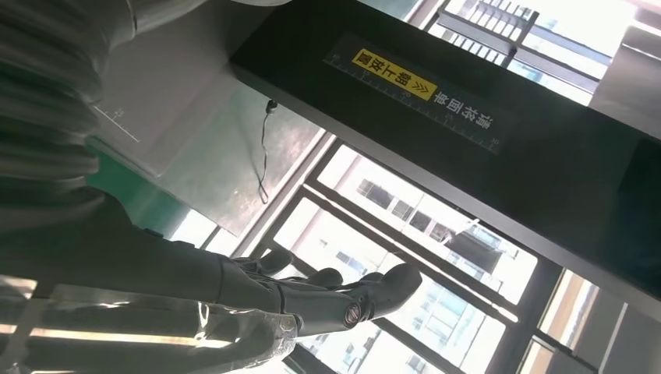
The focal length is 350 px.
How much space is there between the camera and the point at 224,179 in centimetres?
54.5

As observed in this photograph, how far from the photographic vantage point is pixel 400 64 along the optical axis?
0.331 m

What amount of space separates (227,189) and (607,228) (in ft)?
1.613

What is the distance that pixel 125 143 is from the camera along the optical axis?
11.65 inches

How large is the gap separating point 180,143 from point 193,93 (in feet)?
0.177

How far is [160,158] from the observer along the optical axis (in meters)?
0.337

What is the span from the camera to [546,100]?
0.308 m

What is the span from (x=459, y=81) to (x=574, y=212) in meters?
0.147

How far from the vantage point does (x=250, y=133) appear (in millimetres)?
527

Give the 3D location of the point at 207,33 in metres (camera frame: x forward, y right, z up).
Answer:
(0.311, -0.110, 0.137)

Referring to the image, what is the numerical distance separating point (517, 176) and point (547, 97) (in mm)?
83

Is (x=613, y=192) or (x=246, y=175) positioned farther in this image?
(x=246, y=175)

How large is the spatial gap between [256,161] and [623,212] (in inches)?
19.30

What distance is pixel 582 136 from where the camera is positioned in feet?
0.966

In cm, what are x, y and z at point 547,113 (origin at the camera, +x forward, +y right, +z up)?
(30.4, 19.1, 6.4)

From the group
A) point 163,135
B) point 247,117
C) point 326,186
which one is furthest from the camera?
point 326,186

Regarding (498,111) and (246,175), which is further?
(246,175)

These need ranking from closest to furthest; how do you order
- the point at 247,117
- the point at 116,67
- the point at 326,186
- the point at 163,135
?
the point at 116,67, the point at 163,135, the point at 247,117, the point at 326,186

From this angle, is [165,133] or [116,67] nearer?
[116,67]

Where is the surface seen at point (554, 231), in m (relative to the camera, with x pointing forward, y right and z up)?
(0.275, 0.178, -0.036)

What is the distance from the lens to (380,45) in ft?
1.113

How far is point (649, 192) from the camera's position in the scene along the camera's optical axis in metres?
0.274

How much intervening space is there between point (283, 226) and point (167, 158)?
2508mm
